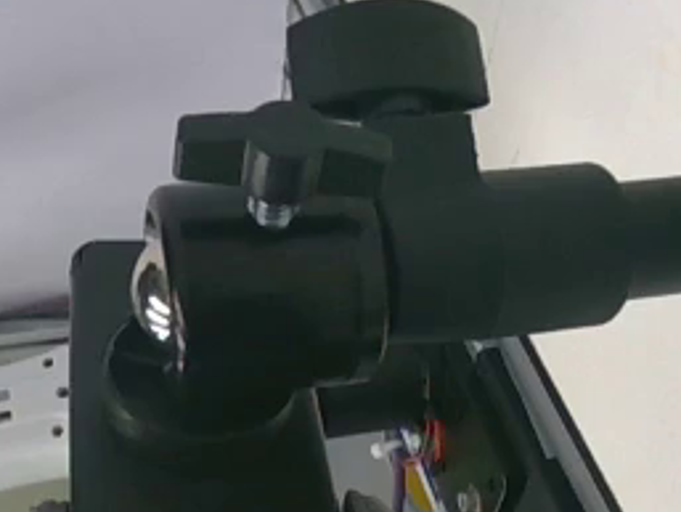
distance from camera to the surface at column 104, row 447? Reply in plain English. The surface at column 104, row 447 has a depth from the camera of 131 millimeters.
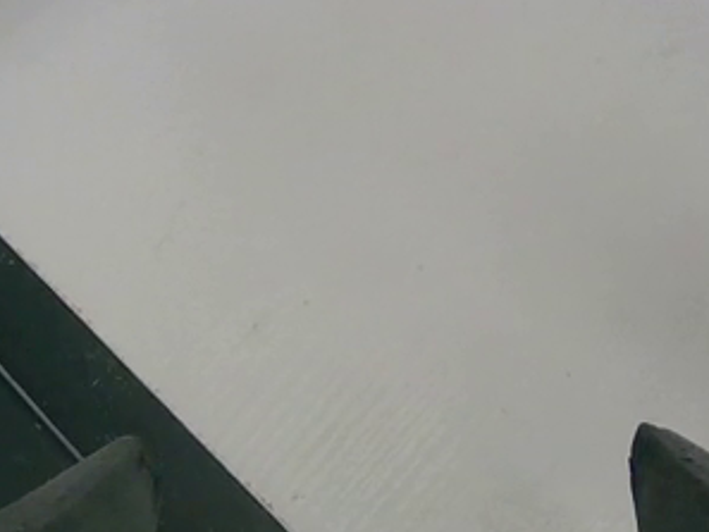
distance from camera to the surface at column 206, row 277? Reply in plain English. The surface at column 206, row 277 has a depth from the camera of 364 millimeters.
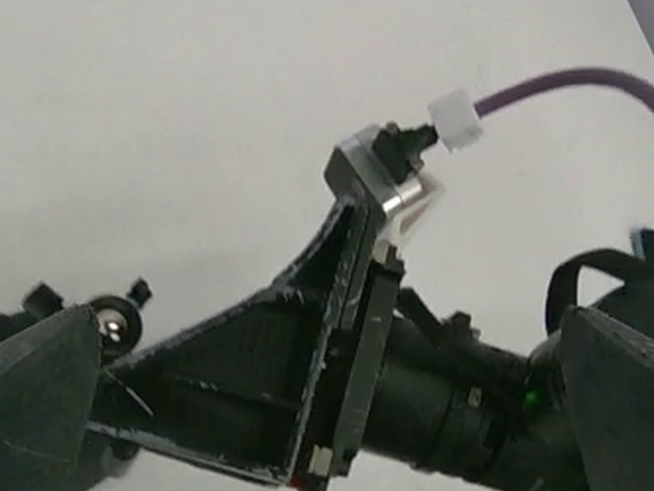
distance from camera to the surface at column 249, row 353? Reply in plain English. The surface at column 249, row 353 has a depth from the camera of 261 millimeters.
